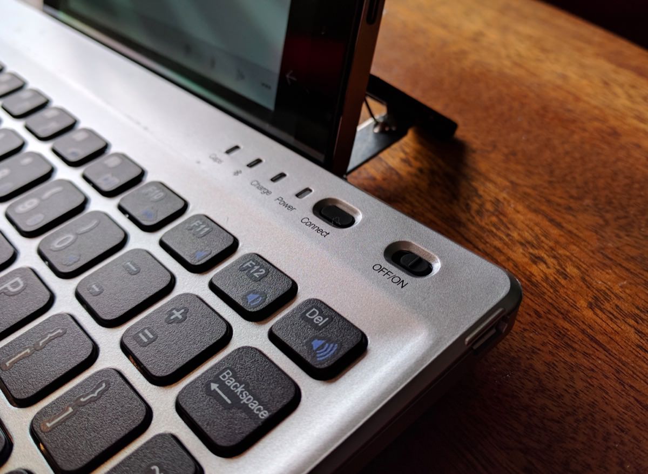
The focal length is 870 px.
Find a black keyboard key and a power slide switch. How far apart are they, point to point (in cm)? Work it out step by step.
Black keyboard key: pixel (237, 401), depth ≈ 11.6 cm
Power slide switch: pixel (412, 263), depth ≈ 13.1 cm
Offset across the image ≈ 3.1 cm
Depth offset = 13.1 - 11.6 = 1.5 cm
Straight-line distance = √(offset across the image² + depth offset²) = √(3.1² + 1.5²) = 3.4 cm
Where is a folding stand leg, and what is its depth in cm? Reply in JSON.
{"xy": [395, 122], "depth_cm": 17.7}
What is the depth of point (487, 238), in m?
0.16
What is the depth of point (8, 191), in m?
0.15
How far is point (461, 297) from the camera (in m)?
0.12
